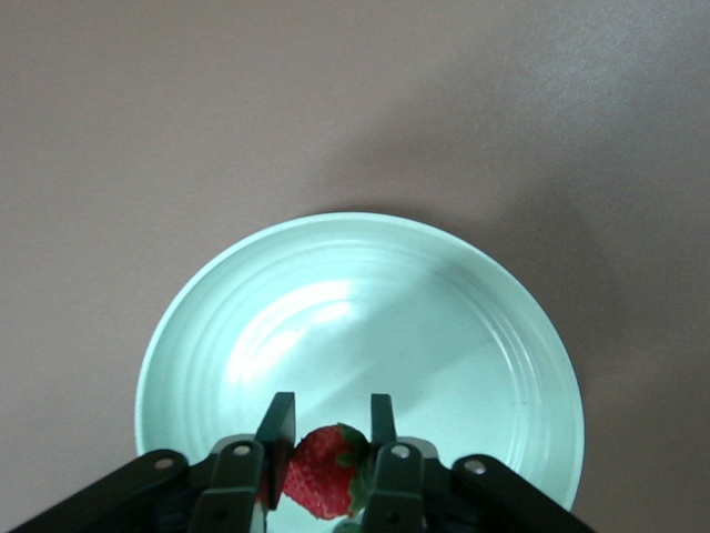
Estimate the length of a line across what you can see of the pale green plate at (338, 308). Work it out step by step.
Real size ~ 18.0 cm
Opposite edges: (160, 323), (574, 373)
Size in the image = sqrt((574 - 160)**2 + (373 - 323)**2) = 417 px
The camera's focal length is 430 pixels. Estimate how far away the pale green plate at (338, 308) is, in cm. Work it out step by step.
Depth = focal length * real size / size in the image = 430 * 18.0 / 417 = 18.6 cm
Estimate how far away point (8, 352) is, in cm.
22.6
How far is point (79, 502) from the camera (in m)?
0.094
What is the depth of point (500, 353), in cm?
19.5
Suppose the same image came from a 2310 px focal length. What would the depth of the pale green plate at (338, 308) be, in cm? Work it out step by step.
Depth = focal length * real size / size in the image = 2310 * 18.0 / 417 = 99.7 cm
